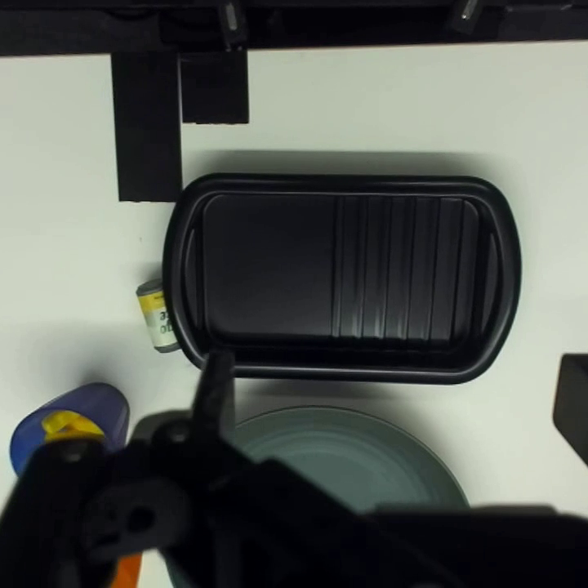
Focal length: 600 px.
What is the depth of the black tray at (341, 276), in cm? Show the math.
Real size ≈ 25.6 cm
Edge pixels: (163, 276), (519, 281)
Apparent size = sqrt((519 - 163)^2 + (281 - 276)^2) = 356 px
Distance = focal length * real size / apparent size = 600 * 25.6 / 356 = 43.1 cm
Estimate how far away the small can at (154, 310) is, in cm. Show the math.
Real size ≈ 5.5 cm
Edge pixels: (147, 282), (166, 352)
Apparent size = sqrt((166 - 147)^2 + (352 - 282)^2) = 73 px
Distance = focal length * real size / apparent size = 600 * 5.5 / 73 = 45.2 cm
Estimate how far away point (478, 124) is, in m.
0.429
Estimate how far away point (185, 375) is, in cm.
49.2
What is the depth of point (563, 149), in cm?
42.9
